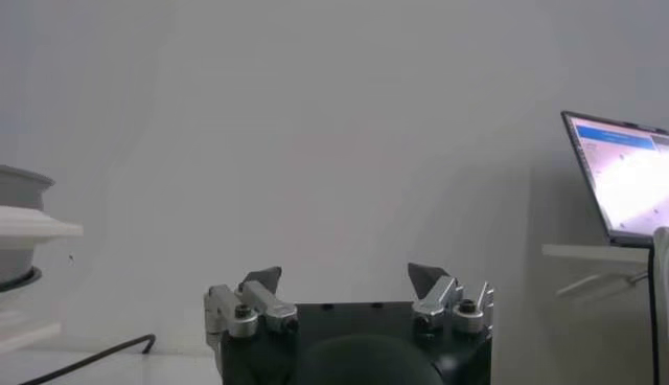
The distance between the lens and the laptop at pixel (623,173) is 56.5 centimeters.
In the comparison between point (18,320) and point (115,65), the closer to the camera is point (18,320).
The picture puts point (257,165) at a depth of 54.4 centimeters.
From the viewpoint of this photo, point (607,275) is 46.1 centimeters away.
